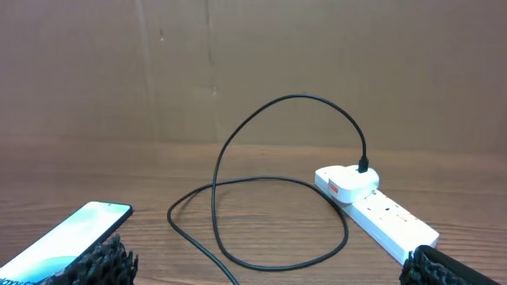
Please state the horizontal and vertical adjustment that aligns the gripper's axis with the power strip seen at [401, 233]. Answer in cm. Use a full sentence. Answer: Move the gripper 14.9 centimetres to the right and 15.3 centimetres down.
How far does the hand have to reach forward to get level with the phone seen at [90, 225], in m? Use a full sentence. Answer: Ignoring sideways offset, the phone seen at [90, 225] is ahead of the fingertips along the tool axis by 0.227 metres.
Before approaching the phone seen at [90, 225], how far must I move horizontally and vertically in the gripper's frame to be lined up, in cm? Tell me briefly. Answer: Shift 24.9 centimetres to the left and 16.9 centimetres down.
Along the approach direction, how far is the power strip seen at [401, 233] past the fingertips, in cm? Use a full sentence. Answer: The approach depth from the fingertips to the power strip seen at [401, 233] is about 19.6 centimetres.
